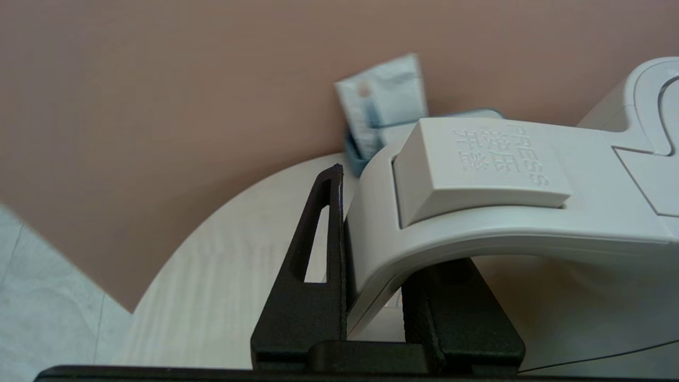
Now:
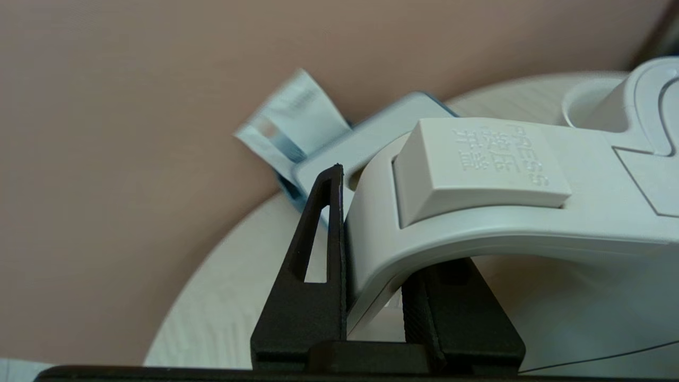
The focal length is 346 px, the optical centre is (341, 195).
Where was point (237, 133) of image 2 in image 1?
[339, 83]
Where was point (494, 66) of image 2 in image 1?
[541, 118]
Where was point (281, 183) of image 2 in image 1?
[348, 143]
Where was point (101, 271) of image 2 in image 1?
[153, 161]
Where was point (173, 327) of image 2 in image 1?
[213, 231]
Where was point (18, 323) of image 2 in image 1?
[55, 181]
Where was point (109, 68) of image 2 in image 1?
out of view
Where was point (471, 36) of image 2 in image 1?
[538, 85]
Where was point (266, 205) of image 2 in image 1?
[321, 159]
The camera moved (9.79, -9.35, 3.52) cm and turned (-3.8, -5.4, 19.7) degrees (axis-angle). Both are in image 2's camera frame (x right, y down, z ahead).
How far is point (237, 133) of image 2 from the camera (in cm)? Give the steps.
In image 1: (339, 83)
Lens distortion: small
With the camera's turn undone = (339, 83) rotated by (3.8, 5.4, -19.7) degrees = (329, 60)
Disparity in x = 329 − 237 = 92 px
Pixels from centre = 329 − 341 = -12 px
Depth = (focal length × move right − pixels from centre × move ahead) / disparity = (346 × 9.79 − (-12) × 3.52) / 92 = (3387.34 − (-42.24)) / 92 = 3429.58 / 92 = 37.3 cm
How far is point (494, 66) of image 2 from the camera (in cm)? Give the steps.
In image 1: (541, 118)
Lens distortion: small
With the camera's turn undone = (541, 118) rotated by (3.8, 5.4, -19.7) degrees = (546, 14)
Disparity in x = 546 − 494 = 52 px
Pixels from centre = 546 − 341 = 205 px
Depth = (focal length × move right − pixels from centre × move ahead) / disparity = (346 × 9.79 − 205 × 3.52) / 52 = (3387.34 − 721.6) / 52 = 2665.74 / 52 = 51.3 cm
